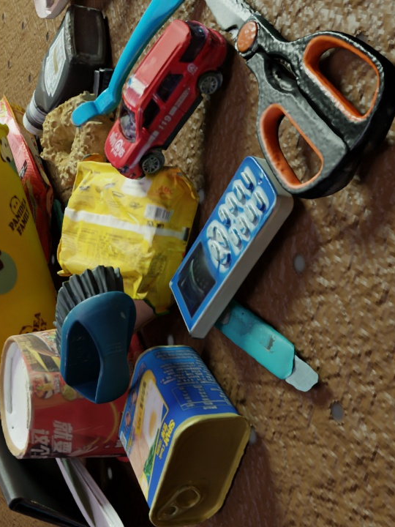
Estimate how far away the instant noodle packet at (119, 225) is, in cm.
53.3
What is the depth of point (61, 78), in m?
0.713
